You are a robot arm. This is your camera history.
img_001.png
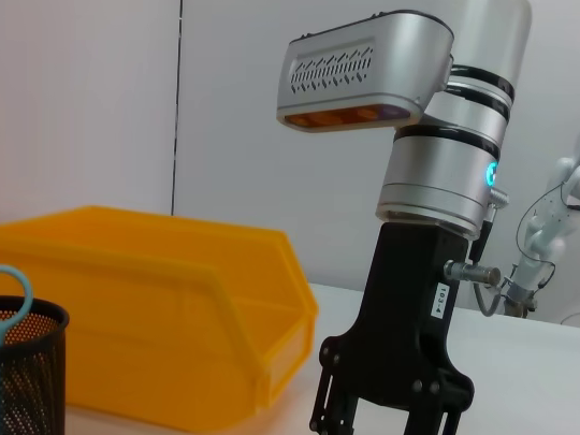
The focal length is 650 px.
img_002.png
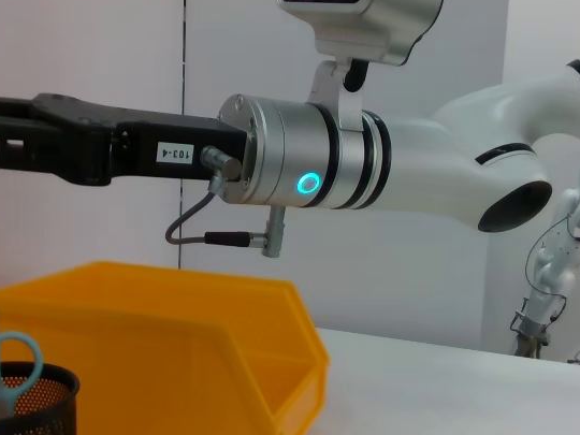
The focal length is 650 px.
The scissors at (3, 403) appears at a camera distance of 34.0 centimetres.
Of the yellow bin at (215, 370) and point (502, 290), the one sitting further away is point (502, 290).
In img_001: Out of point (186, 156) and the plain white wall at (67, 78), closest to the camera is the plain white wall at (67, 78).
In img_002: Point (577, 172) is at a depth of 209.1 centimetres.
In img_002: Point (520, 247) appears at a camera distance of 210.5 centimetres.
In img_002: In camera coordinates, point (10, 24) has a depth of 55.9 centimetres.
